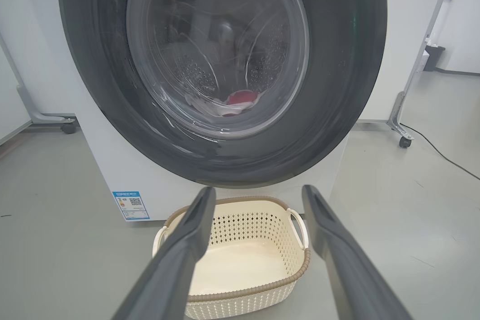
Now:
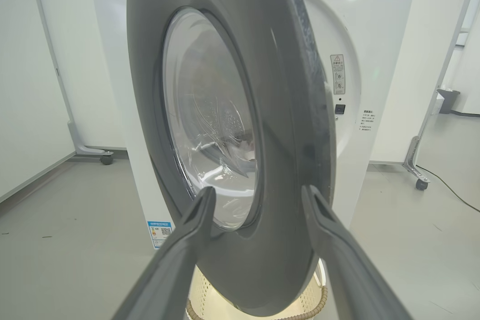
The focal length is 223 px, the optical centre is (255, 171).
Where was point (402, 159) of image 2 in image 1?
[386, 117]
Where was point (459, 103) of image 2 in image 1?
[443, 60]
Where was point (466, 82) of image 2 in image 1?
[451, 38]
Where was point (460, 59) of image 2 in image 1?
[447, 14]
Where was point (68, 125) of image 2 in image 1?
[18, 90]
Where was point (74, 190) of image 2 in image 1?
[33, 163]
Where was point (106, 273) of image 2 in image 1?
[74, 250]
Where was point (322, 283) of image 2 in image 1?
[305, 245]
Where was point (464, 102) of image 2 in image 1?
[448, 59]
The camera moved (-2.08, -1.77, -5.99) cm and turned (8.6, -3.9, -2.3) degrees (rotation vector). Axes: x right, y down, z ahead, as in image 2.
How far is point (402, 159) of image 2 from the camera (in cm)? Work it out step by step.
Same point in image 1: (386, 117)
Lens distortion: small
Without the rotation = (386, 117) rotated by (-8.6, 3.9, 2.3) degrees = (405, 156)
Disparity in x = 405 - 402 = 3 px, too small to triangulate
Depth ≈ 124.1 cm
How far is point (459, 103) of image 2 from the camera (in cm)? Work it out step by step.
Same point in image 1: (443, 60)
Lens distortion: too large to triangulate
Depth ≈ 290.9 cm
